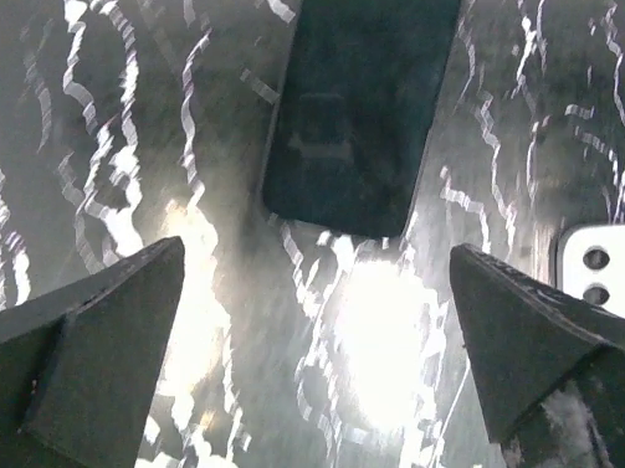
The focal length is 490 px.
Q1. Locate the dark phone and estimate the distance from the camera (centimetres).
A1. [365, 73], 22.0 centimeters

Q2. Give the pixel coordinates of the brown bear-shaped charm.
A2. I'd need a view that shows the brown bear-shaped charm, and this one doesn't.

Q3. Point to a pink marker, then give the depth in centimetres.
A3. I'd need a view that shows the pink marker, and this one doesn't.

